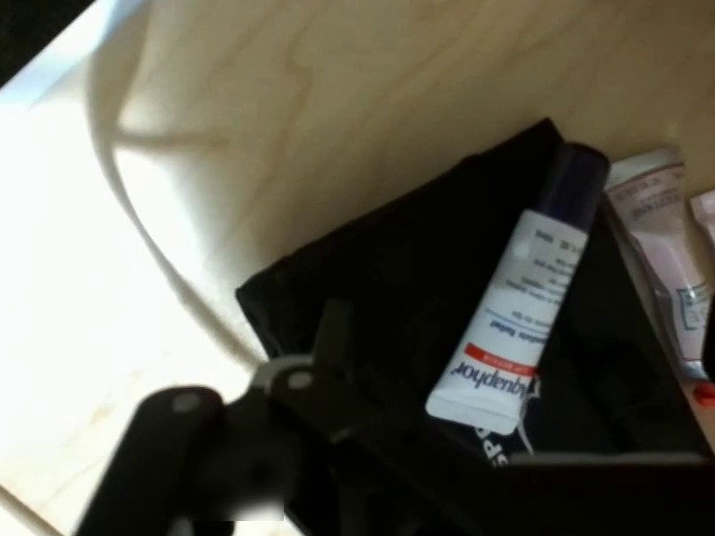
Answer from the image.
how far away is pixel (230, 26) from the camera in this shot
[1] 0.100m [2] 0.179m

2

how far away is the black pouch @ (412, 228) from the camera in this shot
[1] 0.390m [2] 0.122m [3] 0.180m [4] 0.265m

3

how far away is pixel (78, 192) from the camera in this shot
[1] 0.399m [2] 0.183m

2

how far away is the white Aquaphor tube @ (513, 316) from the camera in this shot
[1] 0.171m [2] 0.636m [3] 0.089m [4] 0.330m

1

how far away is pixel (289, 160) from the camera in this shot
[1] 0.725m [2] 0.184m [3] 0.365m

2

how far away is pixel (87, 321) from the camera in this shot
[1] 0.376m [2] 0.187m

2

